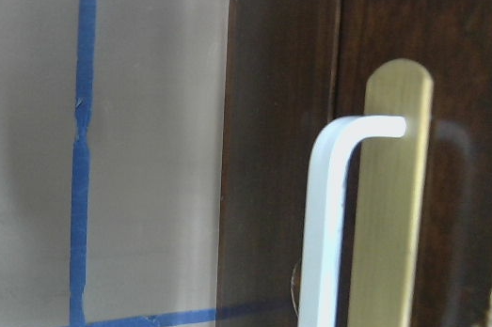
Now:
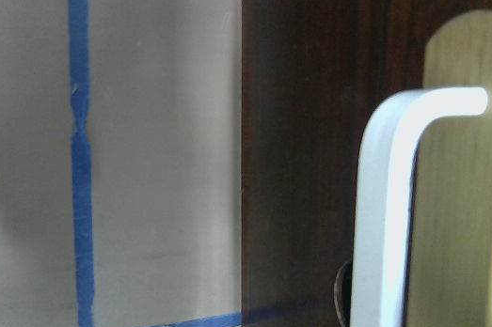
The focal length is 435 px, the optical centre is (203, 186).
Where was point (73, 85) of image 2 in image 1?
[78, 98]
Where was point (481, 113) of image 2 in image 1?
[400, 136]
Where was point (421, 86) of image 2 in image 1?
[362, 114]
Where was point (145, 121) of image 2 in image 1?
[138, 133]
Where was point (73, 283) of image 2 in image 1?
[68, 272]
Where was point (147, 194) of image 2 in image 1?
[137, 197]
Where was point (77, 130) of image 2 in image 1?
[79, 137]
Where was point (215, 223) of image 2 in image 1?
[196, 226]
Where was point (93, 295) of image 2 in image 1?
[84, 285]
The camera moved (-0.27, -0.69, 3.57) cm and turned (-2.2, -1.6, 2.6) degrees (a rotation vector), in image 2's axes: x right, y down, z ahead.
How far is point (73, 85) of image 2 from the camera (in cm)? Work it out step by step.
Match in image 1: (78, 98)
Lens distortion: small
With the camera's turn undone = (78, 98) rotated by (2.2, 1.6, -2.6) degrees = (86, 87)
Disparity in x = 86 - 73 = 13 px
Pixels from centre = 86 - 203 = -117 px
Depth = (focal length * move right - pixels from centre * move ahead) / disparity = (435 * (-0.27) - (-117) * 3.57) / 13 = (-117.45 - (-417.69)) / 13 = 300.24 / 13 = 23.1 cm
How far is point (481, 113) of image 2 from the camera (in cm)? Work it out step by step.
Match in image 1: (400, 136)
Lens distortion: small
With the camera's turn undone = (400, 136) rotated by (2.2, 1.6, -2.6) degrees = (413, 109)
Disparity in x = 413 - 481 = -68 px
Pixels from centre = 413 - 203 = 210 px
Depth = (focal length * move right - pixels from centre * move ahead) / disparity = (435 * (-0.27) - 210 * 3.57) / (-68) = (-117.45 - 749.7) / (-68) = -867.15 / (-68) = 12.8 cm
